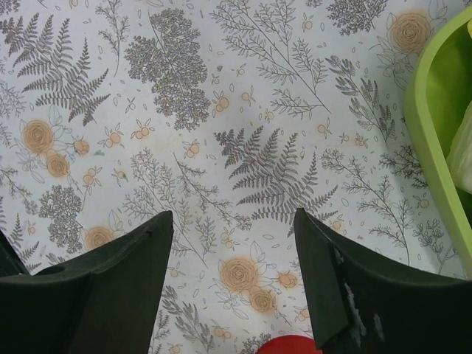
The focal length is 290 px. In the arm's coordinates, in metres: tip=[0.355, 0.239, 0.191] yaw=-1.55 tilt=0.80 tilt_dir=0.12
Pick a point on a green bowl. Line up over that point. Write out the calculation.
Green bowl: at (438, 97)
Where the gripper would land: (251, 185)
Offset right in the image ≈ 0.188 m
Offset up in the image ≈ 0.092 m
Image right, in the arm's axes = (cos(yaw), sin(yaw)) = (cos(-1.55), sin(-1.55)) = (0.021, -1.000)
Image up, in the arm's axes = (-sin(yaw), cos(yaw)) = (1.000, 0.021)
Move = offset right × image right + offset up × image up = 0.188 × (0.021, -1.000) + 0.092 × (1.000, 0.021) = (0.096, -0.186) m
Target = tip + move = (0.355, 0.239) + (0.096, -0.186) = (0.451, 0.053) m
Length of the move = √(0.096² + (-0.186)²) = 0.209 m
Lined up to begin with (within 0.02 m)? 0.209 ≥ 0.02, so no
